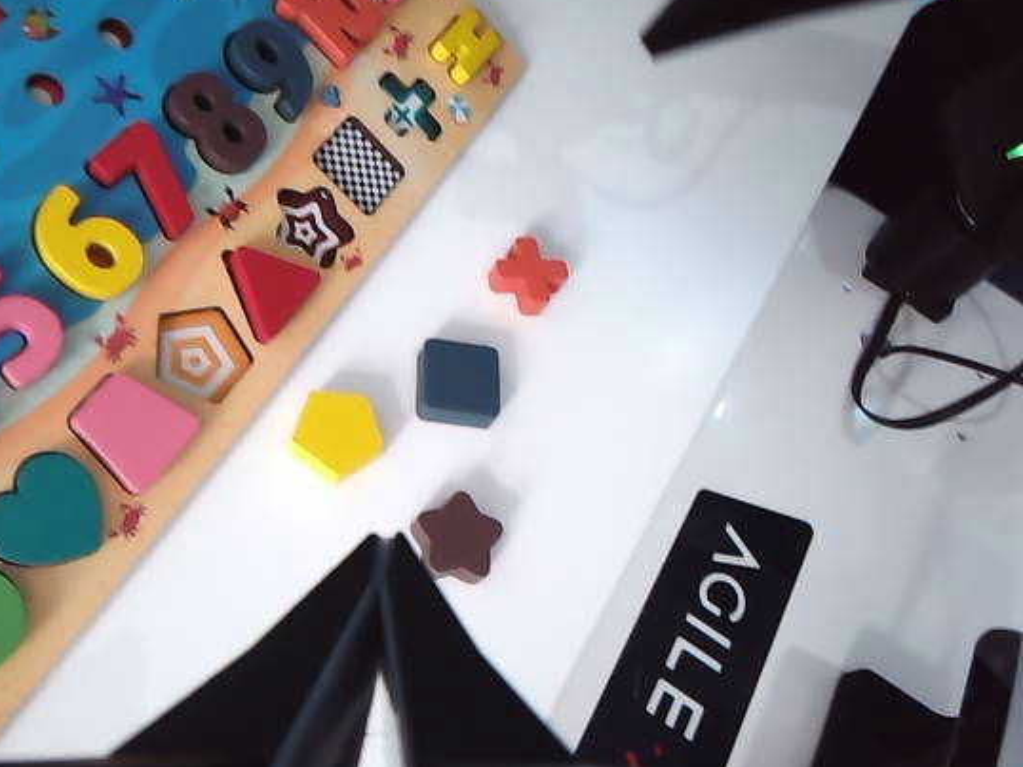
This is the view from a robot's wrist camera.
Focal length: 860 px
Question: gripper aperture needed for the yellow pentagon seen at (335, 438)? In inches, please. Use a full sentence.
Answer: To fit around the yellow pentagon seen at (335, 438), the fingers should spread 1.6 inches.

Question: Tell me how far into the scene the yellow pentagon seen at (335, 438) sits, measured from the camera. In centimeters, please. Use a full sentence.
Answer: The yellow pentagon seen at (335, 438) lies at roughly 38.6 centimeters from the camera.

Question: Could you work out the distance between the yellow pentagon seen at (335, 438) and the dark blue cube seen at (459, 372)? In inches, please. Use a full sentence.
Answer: The distance of the yellow pentagon seen at (335, 438) from the dark blue cube seen at (459, 372) is about 2.8 inches.

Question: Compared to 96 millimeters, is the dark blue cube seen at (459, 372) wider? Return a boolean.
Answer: False

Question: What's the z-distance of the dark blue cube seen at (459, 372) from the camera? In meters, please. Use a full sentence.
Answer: From the lens, the dark blue cube seen at (459, 372) is about 0.415 meters away.

